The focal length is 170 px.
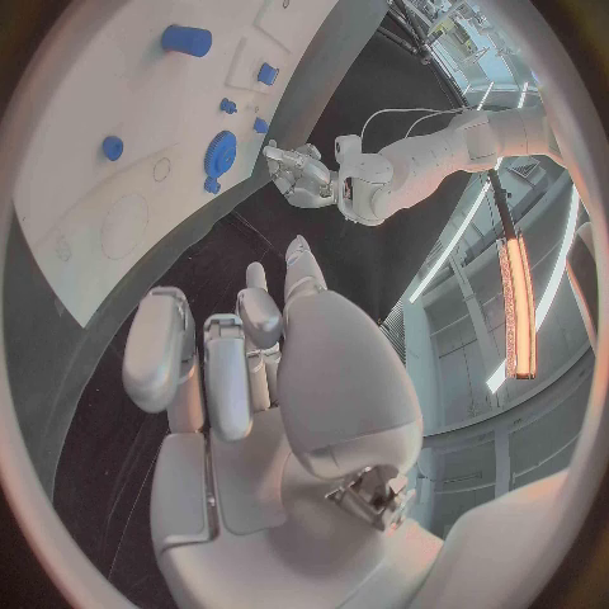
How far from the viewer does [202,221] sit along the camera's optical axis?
0.287 metres

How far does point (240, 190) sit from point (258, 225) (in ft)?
2.186

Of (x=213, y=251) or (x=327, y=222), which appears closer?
(x=213, y=251)

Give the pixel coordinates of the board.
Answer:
(89, 273)

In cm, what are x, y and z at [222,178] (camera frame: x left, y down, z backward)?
(13.8, -18.4, -26.2)

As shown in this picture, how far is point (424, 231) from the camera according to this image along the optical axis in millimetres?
987

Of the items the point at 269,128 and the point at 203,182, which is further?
the point at 269,128

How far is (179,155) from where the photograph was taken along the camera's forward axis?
0.461 ft

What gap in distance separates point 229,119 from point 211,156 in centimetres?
5.3

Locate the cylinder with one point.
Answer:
[185, 39]

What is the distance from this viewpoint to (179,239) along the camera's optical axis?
24.4cm

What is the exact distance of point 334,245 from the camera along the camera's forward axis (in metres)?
1.071

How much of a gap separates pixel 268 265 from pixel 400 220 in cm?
89.2

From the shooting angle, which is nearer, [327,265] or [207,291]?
[207,291]

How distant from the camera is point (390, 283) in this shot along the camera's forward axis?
1185mm

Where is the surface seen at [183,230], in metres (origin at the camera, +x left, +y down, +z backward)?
(0.195, -0.100, -0.241)

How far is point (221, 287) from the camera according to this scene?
31.40 inches

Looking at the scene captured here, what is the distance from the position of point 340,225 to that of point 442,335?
8.078ft

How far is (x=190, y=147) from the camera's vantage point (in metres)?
0.150

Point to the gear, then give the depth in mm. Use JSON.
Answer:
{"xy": [221, 154], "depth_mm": 189}
